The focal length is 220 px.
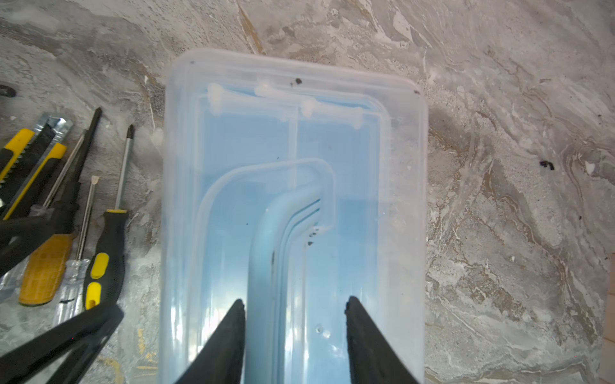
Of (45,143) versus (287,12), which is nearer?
(45,143)

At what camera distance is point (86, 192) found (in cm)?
19.7

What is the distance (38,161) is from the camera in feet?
0.59

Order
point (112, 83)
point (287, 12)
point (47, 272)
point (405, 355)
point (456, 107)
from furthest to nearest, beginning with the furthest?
point (456, 107), point (405, 355), point (287, 12), point (112, 83), point (47, 272)

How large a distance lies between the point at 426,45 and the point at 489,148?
0.15 meters

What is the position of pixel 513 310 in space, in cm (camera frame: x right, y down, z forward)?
(30.2, 15.6, 29.2)

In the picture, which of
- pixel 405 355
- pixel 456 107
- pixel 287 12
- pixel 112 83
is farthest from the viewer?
pixel 456 107

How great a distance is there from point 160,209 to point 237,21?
0.645 feet

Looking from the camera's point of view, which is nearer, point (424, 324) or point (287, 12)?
point (287, 12)

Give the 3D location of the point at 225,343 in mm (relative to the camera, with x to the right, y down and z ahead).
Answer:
(-22, 47, 69)

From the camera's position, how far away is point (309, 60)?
239mm

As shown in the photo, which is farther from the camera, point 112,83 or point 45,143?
point 112,83

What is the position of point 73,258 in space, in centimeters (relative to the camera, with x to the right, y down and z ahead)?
(-19.9, 6.0, 19.5)

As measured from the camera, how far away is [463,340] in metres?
0.28

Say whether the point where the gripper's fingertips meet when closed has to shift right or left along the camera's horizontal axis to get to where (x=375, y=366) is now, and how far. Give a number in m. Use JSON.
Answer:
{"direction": "right", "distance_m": 0.026}

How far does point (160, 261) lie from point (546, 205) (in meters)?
0.50

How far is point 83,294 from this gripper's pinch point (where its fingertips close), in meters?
0.20

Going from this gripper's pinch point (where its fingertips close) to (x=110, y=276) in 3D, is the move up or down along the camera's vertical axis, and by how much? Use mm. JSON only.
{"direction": "down", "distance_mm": 20}

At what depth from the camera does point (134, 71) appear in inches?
8.10

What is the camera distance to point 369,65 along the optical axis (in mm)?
254

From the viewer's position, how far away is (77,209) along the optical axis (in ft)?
0.63

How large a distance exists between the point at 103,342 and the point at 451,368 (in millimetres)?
368

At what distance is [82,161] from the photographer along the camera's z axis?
0.633 ft

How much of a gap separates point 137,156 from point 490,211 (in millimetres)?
426

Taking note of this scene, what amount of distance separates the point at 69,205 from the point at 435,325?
16.09 inches

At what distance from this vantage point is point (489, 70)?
0.947 feet

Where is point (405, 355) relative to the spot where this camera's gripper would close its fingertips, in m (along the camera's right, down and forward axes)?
(0.137, 0.137, 0.162)
